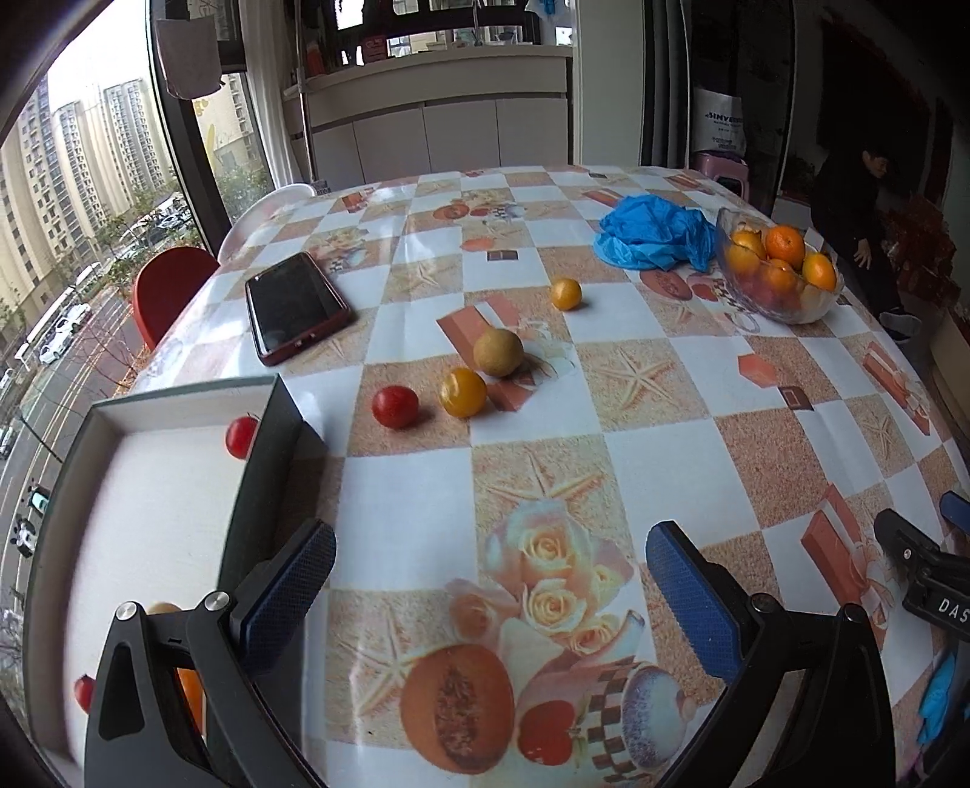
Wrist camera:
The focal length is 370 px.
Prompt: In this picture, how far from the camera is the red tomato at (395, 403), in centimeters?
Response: About 17.2 cm.

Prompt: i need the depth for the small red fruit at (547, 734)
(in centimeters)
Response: About 9.3 cm.

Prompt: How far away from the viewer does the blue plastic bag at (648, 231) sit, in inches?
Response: About 10.2 in.

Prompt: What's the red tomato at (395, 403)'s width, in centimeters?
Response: About 2.3 cm.

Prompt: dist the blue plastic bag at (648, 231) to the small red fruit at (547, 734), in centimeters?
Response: About 32.6 cm.

